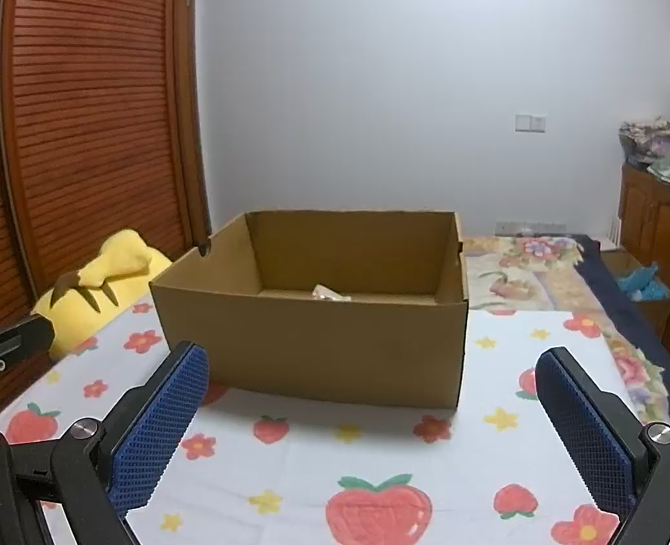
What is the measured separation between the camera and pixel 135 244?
0.82m

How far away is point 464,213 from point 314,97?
107.1 centimetres

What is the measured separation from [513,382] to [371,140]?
6.290ft

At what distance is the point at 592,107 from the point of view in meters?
1.68

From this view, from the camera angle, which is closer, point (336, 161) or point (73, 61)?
point (73, 61)

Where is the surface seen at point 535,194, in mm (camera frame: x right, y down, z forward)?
(1118, -417, 1986)

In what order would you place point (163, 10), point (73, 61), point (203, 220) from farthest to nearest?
1. point (203, 220)
2. point (163, 10)
3. point (73, 61)

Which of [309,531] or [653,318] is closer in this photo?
[309,531]

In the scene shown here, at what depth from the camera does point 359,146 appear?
2125 millimetres

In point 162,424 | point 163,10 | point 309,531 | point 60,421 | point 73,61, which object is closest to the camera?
point 162,424

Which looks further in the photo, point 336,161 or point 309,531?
point 336,161

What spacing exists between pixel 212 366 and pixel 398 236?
0.954 ft

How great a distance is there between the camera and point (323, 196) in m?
2.31

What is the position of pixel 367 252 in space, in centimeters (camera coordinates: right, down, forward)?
(4.5, -2.8, 54.8)

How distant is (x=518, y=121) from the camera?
1.84 m

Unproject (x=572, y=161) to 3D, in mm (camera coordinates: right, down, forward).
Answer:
(1303, -588, 1849)

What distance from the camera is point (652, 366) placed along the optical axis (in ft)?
2.21

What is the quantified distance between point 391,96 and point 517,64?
0.71 m

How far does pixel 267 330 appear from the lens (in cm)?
35.2

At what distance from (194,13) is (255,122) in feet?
2.80

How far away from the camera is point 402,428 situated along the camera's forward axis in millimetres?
341

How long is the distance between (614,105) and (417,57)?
1150 mm

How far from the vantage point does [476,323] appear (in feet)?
1.56
